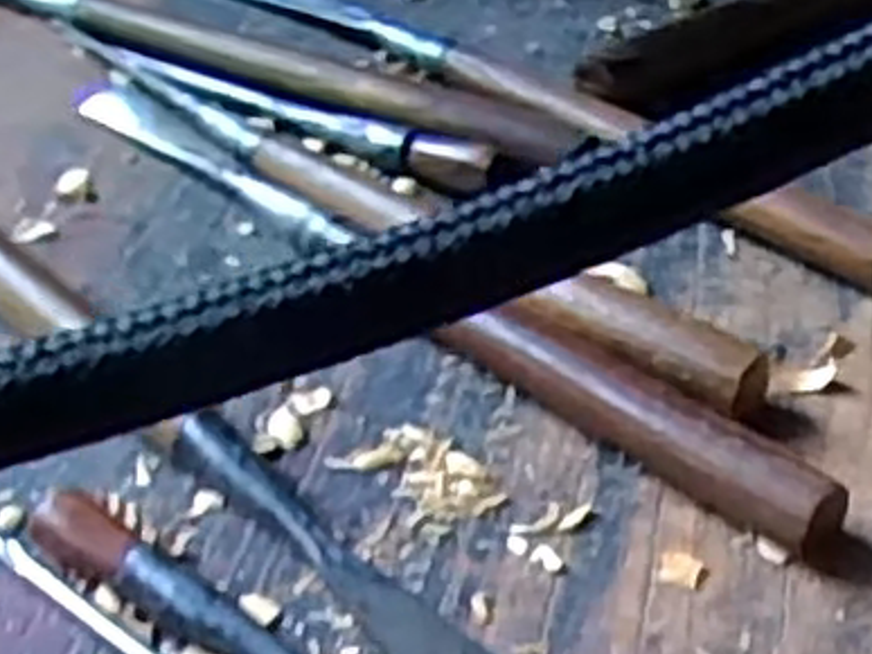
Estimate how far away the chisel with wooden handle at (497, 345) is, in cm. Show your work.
Edges: (100, 88), (836, 534)
Real size ≈ 21.4 cm
Size in pixels = √((836 − 100)² + (534 − 88)²) = 861 px
Focal length ≈ 1450 px
Depth = focal length × real size ÷ size in pixels = 1450 × 21.4 ÷ 861 = 36.0 cm
